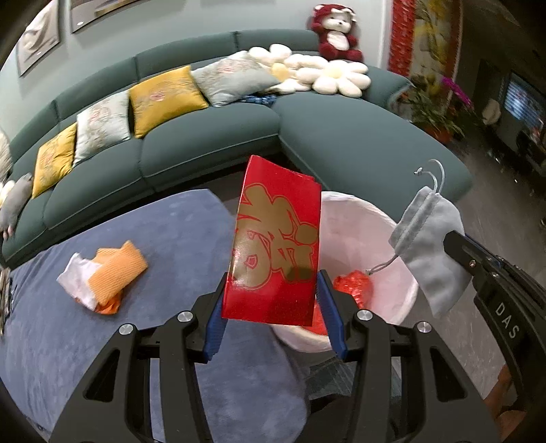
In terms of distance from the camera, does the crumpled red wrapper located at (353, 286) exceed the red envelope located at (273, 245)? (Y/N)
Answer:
Y
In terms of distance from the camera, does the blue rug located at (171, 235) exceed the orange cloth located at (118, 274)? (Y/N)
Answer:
Y
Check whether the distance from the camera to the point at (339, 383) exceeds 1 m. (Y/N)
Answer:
N
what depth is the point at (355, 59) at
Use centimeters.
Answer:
126.3 cm
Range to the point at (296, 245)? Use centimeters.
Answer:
11.4 cm
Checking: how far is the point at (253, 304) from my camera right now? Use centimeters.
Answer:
9.4 cm
